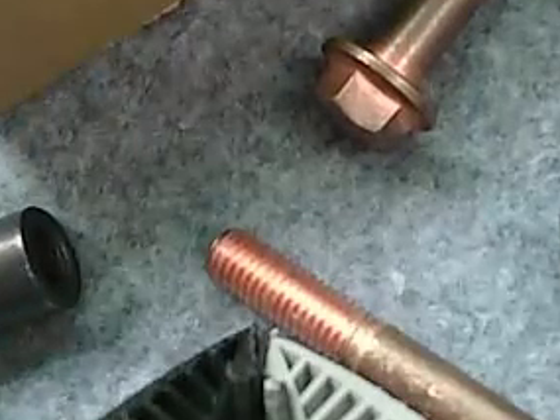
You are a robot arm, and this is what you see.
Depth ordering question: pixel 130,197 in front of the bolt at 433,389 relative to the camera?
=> No.
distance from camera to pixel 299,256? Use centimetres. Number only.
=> 14.3
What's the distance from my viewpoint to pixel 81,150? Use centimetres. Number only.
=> 15.4
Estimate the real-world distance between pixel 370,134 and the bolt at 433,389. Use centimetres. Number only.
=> 3.8
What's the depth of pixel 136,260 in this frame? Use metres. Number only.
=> 0.149
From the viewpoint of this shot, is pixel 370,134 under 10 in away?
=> Yes.
